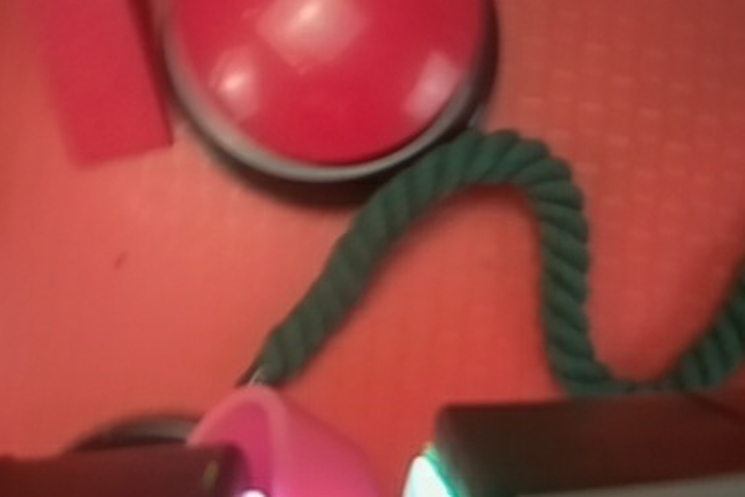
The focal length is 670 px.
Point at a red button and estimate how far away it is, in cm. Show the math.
Position in the image: (331, 15)
Endpoints: (167, 18), (488, 18)
Apparent size = 488 - 167 = 321 px
Real size ≈ 7.7 cm
Distance = focal length * real size / apparent size = 670 * 7.7 / 321 = 16.1 cm
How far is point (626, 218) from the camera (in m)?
0.183
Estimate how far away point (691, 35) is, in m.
0.182
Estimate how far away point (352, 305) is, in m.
0.186
